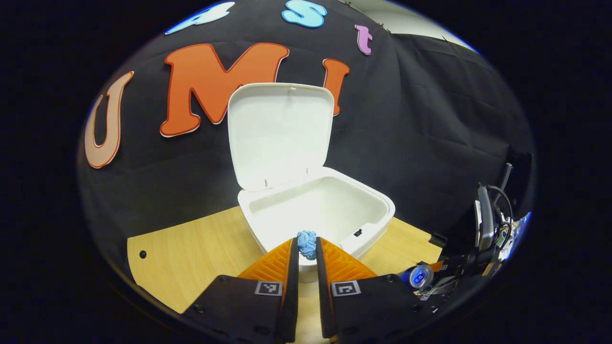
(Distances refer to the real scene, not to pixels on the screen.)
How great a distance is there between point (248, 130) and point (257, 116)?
1.02 inches

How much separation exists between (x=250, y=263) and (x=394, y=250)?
45.5 cm

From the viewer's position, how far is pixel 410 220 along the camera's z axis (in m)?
0.64

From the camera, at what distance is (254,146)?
0.22 meters

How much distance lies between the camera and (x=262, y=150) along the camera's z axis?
0.23 m

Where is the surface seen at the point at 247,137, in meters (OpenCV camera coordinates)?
(-0.082, -0.060, 0.202)

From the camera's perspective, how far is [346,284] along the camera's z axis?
58mm

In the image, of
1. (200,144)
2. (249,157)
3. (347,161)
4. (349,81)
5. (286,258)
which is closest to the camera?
(286,258)

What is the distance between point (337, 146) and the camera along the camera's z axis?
61.9cm

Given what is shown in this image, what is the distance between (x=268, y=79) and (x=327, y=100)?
0.23 m

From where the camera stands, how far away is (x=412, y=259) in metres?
0.33

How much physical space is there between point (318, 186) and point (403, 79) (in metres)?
0.77

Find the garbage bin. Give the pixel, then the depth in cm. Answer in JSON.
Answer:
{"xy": [367, 210], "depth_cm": 26.0}

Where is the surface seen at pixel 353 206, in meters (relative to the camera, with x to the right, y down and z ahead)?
(0.095, 0.070, 0.286)

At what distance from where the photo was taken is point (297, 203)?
32.8 centimetres

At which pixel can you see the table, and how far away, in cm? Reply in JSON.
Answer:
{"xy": [191, 258], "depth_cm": 32.3}

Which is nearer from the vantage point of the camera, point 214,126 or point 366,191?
point 366,191

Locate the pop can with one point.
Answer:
[417, 275]

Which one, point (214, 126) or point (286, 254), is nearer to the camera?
point (286, 254)

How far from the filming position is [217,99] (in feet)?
0.98
